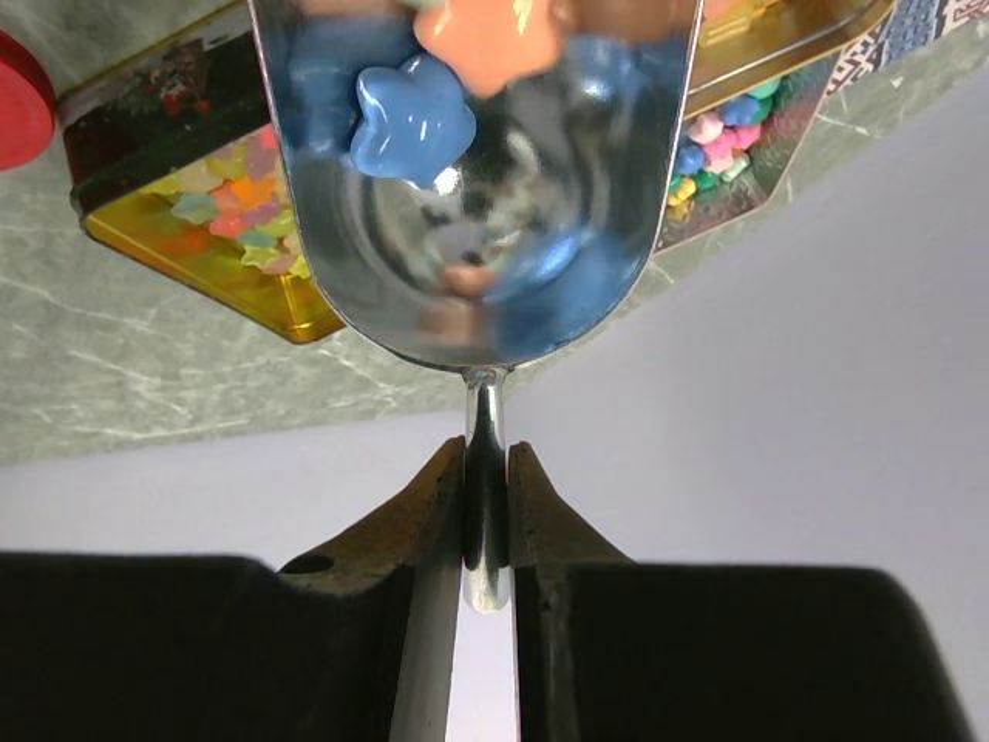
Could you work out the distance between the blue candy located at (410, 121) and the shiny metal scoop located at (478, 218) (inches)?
0.8 inches
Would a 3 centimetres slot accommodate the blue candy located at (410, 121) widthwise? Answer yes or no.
yes
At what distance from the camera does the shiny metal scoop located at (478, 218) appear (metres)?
0.105 metres
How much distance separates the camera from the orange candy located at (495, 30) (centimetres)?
8.9 centimetres
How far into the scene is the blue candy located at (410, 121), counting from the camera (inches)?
3.7 inches
